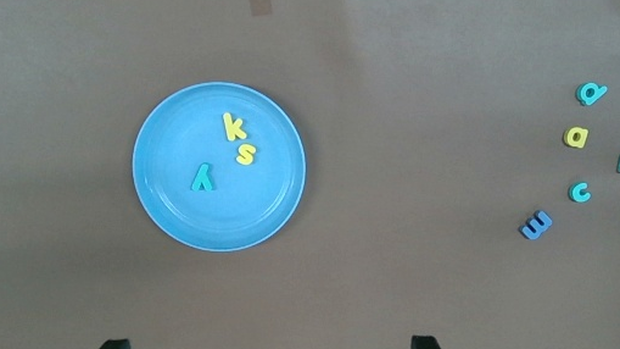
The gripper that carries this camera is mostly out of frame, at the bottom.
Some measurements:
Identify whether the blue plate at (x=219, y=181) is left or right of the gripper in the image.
left
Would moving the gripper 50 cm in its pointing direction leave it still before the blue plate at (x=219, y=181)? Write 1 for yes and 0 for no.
0
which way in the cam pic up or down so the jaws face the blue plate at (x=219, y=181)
up
